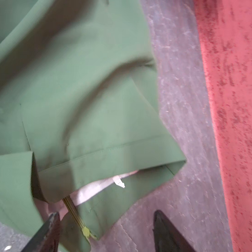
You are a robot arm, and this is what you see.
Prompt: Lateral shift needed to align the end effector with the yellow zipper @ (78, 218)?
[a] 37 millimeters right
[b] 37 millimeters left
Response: b

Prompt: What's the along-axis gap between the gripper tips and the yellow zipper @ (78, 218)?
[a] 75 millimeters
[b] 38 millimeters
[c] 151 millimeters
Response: a

